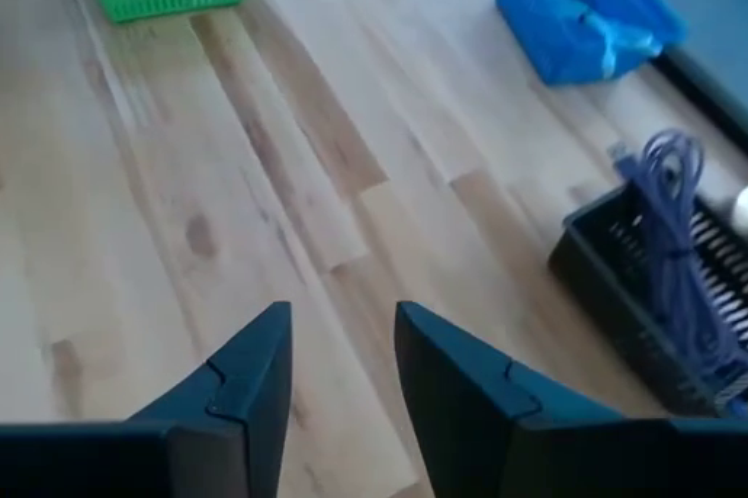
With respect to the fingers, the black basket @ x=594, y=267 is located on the right.
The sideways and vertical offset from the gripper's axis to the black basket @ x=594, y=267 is 179 millimeters right and 70 millimeters down.
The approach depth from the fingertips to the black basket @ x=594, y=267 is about 186 millimeters.
